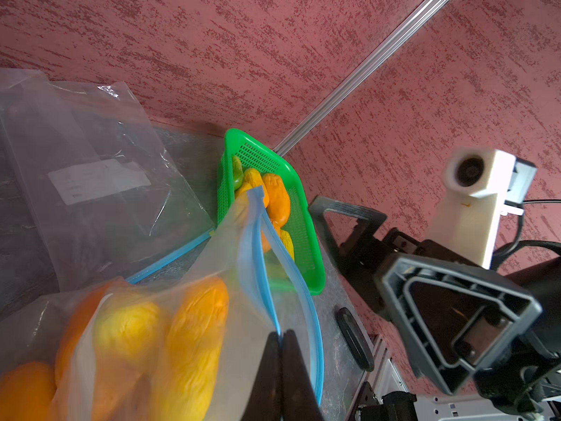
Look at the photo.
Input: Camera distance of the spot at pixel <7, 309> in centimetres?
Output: 24.8 centimeters
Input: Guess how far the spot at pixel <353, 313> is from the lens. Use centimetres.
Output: 75.6 centimeters
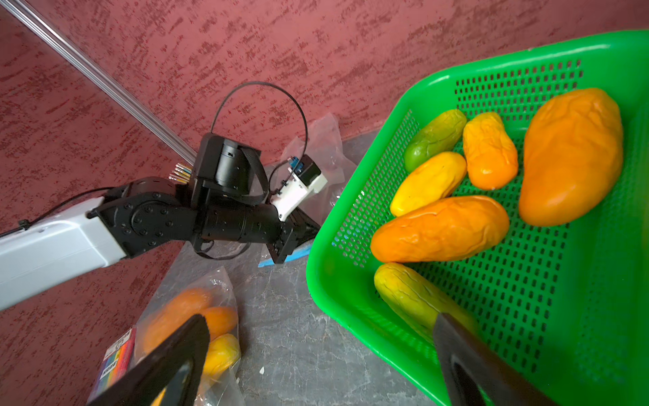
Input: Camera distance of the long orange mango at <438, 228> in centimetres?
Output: 24.5 centimeters
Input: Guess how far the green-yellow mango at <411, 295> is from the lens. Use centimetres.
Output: 23.6 centimeters
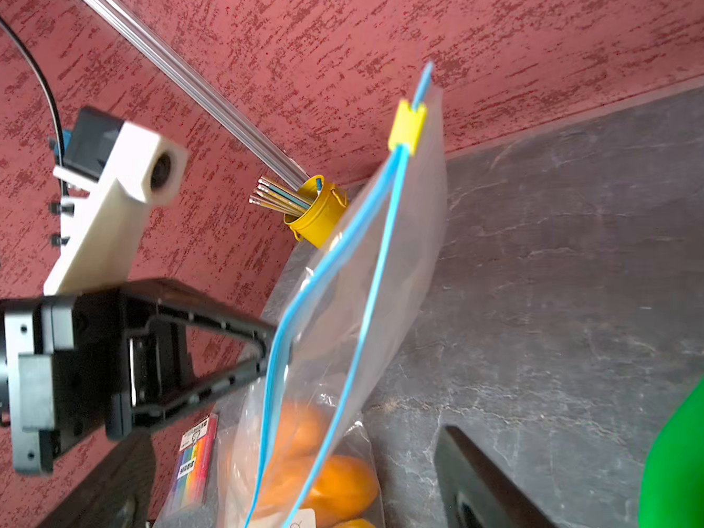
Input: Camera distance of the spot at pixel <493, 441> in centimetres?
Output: 32.5 centimeters
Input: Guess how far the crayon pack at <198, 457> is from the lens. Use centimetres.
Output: 57.7 centimeters
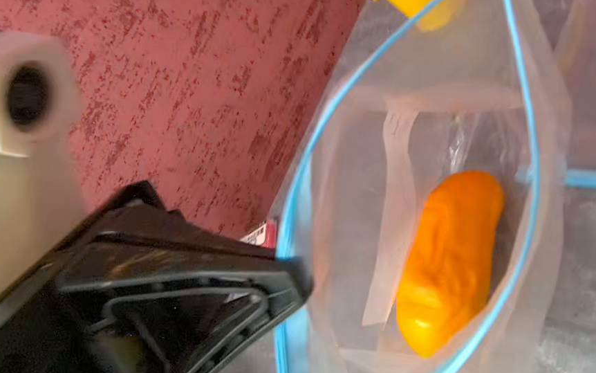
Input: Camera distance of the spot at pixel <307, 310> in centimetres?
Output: 17.6 centimeters
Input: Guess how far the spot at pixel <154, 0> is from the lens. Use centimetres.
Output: 66.8 centimeters
